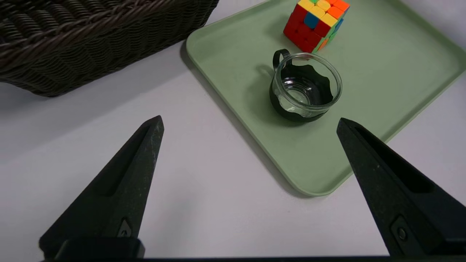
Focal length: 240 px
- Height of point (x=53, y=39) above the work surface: 3.9 inches
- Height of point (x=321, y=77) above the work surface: 1.5 inches
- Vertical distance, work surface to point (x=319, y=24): 2.1 inches
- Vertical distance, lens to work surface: 9.9 inches
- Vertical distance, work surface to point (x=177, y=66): 0.0 inches
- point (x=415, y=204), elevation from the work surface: 7.3 inches
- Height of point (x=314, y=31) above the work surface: 1.5 inches
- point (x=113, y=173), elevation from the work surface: 6.6 inches
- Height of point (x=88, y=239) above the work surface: 7.1 inches
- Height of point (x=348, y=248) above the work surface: 0.0 inches
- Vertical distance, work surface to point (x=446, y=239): 7.5 inches
